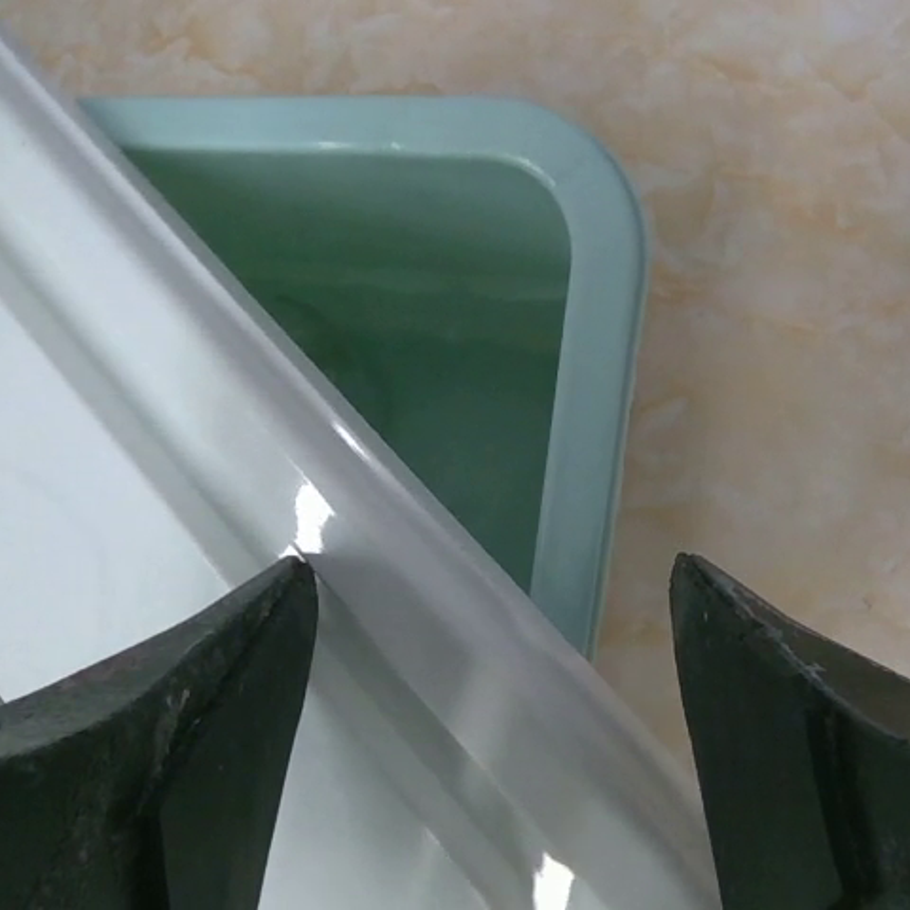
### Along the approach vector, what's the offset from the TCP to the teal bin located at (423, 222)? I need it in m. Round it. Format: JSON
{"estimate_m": 0.09}

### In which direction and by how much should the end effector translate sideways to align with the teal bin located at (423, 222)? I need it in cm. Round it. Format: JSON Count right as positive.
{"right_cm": -2}

